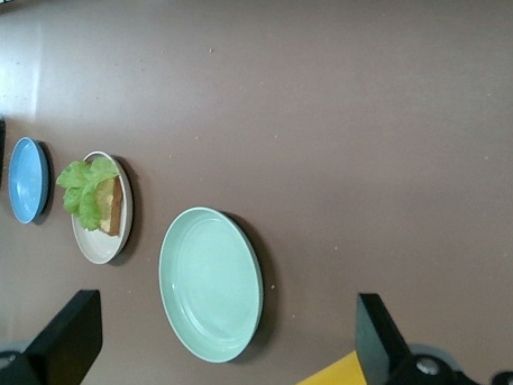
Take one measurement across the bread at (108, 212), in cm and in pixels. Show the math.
True span ≈ 9.6 cm
Endpoints: (108, 180), (108, 235)
Apparent span = 235 − 180 = 55 px
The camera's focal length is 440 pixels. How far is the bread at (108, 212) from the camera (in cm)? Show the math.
Distance = focal length × true span / apparent span = 440 × 9.6 / 55 = 76.8 cm
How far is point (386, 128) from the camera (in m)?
0.433
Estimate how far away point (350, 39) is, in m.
0.465
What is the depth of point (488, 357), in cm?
36.3
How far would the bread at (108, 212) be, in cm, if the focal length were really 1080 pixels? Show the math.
Distance = focal length × true span / apparent span = 1080 × 9.6 / 55 = 188.5 cm
